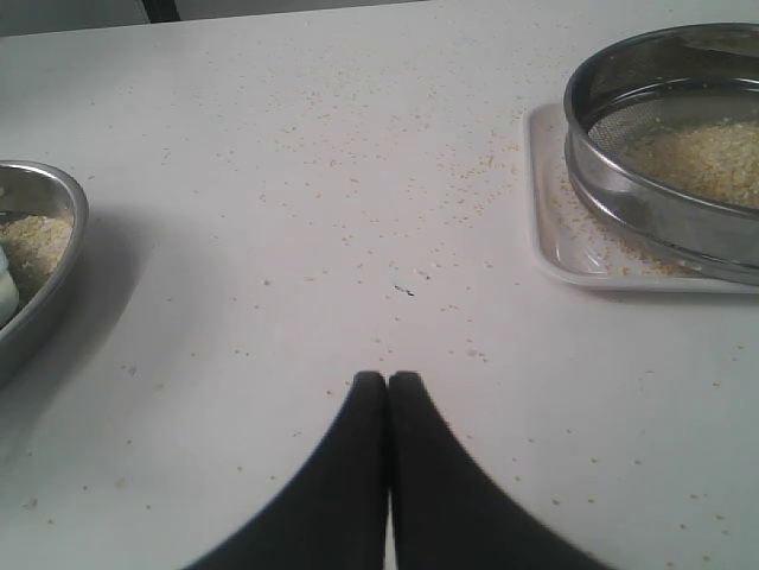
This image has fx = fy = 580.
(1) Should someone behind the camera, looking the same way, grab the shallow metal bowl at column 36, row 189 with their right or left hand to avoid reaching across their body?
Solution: left
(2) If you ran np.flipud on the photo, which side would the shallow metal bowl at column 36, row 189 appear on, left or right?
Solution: left
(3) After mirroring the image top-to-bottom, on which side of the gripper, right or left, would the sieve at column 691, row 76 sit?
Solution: right
